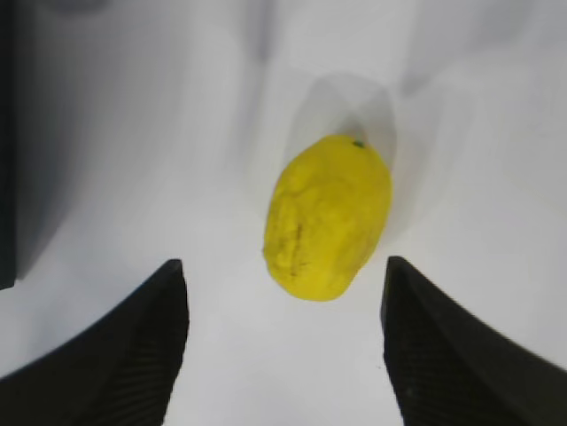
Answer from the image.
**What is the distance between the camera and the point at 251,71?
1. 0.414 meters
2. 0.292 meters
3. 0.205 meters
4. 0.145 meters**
3. 0.205 meters

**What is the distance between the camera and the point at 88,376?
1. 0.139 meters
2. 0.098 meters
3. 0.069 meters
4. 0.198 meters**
3. 0.069 meters

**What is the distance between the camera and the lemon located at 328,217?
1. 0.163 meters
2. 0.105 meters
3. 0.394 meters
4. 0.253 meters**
1. 0.163 meters

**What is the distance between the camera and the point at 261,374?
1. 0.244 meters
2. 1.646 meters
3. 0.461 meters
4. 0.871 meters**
1. 0.244 meters

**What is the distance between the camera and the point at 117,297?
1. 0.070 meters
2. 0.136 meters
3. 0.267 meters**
3. 0.267 meters

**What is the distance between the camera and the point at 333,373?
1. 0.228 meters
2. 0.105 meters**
1. 0.228 meters

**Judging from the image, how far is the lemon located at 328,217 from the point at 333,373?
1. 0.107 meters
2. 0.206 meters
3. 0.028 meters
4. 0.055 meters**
1. 0.107 meters

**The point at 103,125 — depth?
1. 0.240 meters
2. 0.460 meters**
1. 0.240 meters

